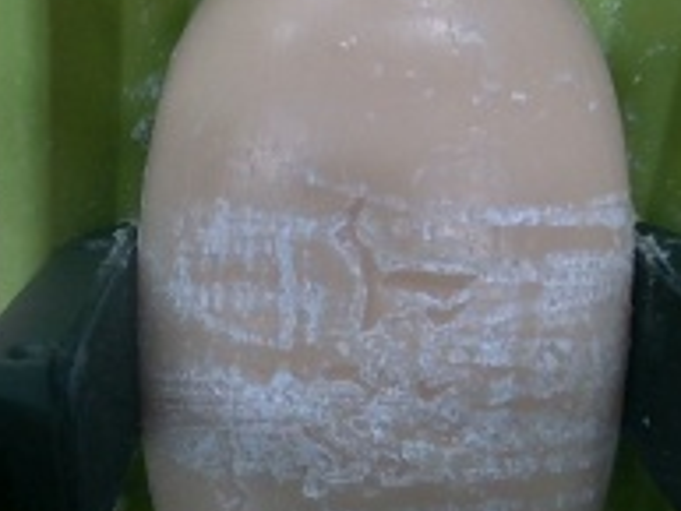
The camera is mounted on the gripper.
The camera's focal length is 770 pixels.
Report the depth value at the green soap dish located at (61, 44). A rough figure will do. About 0.08 m.
How far is pixel (354, 156) to the green soap dish located at (61, 44)? A rough figure will do. About 0.04 m.
What's the distance from my viewpoint to pixel (192, 329)? A rough figure will do. About 0.08 m.
Using depth, how far is pixel (389, 392) from pixel (308, 22)? A rough figure will do. About 0.04 m.
Is pixel (400, 230) nearer than 0.055 m to the camera or not? True or false? False.
